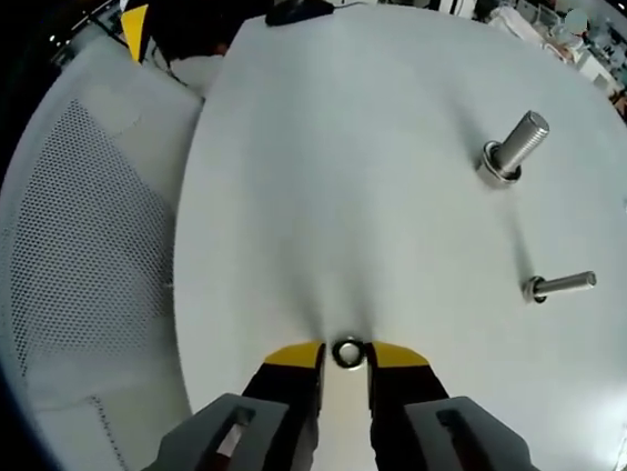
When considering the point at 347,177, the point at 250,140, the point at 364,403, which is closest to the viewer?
the point at 364,403

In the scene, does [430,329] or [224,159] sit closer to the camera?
[430,329]

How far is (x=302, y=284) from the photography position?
13.3cm

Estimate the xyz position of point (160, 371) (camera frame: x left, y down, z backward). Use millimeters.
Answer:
(119, 100, -128)

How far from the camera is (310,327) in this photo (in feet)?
0.41

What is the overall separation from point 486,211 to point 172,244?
236 mm

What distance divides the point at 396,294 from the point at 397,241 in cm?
3.1

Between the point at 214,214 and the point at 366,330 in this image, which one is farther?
the point at 214,214

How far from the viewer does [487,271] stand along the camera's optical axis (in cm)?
11.9

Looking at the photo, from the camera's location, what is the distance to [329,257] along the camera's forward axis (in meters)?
0.14

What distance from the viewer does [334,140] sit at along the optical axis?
6.32 inches

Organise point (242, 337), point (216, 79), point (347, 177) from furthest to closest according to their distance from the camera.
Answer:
point (216, 79) > point (347, 177) > point (242, 337)

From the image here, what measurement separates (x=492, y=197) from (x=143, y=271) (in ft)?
0.88

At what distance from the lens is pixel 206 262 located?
0.14 m

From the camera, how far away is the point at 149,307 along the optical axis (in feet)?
0.47

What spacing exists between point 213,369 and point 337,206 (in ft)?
0.43

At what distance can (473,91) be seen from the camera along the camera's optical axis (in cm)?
16.7

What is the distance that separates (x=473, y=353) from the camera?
0.345ft

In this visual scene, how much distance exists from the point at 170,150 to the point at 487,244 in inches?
10.66

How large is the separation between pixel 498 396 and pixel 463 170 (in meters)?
0.16

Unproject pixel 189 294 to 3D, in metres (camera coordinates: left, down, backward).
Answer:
(0.085, 0.039, -0.140)

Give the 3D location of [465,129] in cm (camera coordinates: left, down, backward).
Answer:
(-12.4, -9.1, -15.3)
